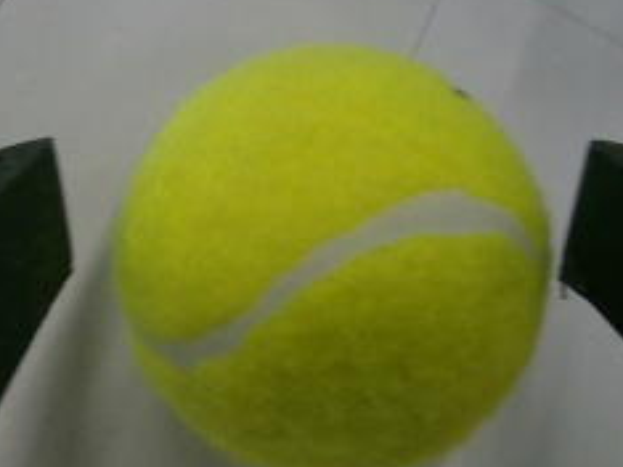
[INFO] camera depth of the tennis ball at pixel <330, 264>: 6.4 cm
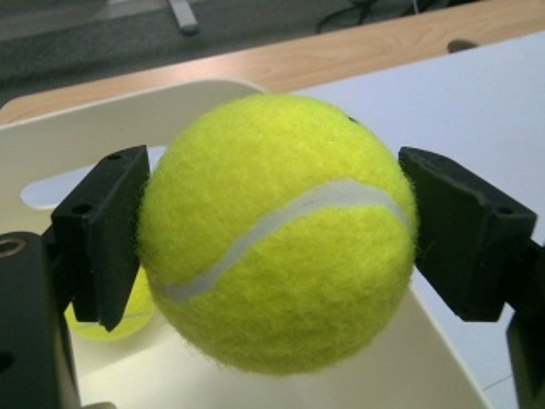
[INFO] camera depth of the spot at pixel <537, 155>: 37.9 cm
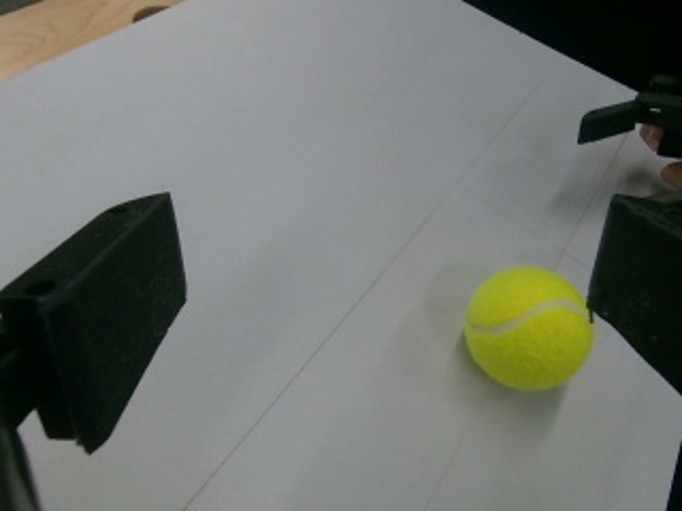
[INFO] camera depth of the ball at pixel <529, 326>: 22.3 cm
